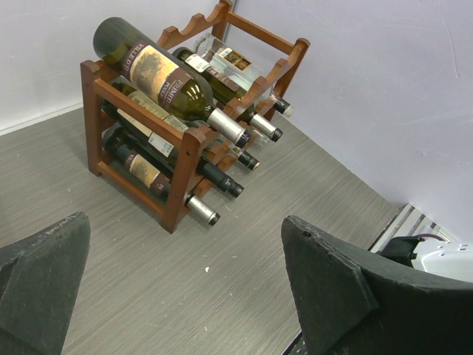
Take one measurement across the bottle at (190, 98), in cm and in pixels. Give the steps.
Real size ≈ 28.9 cm
Edge pixels: (97, 28), (247, 142)
Size in pixels = √((247 - 97)² + (142 - 28)²) = 188 px
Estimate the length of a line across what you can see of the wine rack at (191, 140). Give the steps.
Real size ≈ 31.1 cm
Edge pixels: (83, 97), (206, 192)
Size in pixels = √((206 - 83)² + (192 - 97)²) = 155 px
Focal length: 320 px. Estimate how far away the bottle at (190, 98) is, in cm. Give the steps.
Depth = focal length · real size / size in pixels = 320 · 28.9 / 188 = 49.2 cm
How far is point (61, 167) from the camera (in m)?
0.684
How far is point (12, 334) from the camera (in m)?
0.085
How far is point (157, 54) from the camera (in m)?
0.473
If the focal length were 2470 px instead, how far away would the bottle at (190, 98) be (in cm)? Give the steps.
Depth = focal length · real size / size in pixels = 2470 · 28.9 / 188 = 379.7 cm
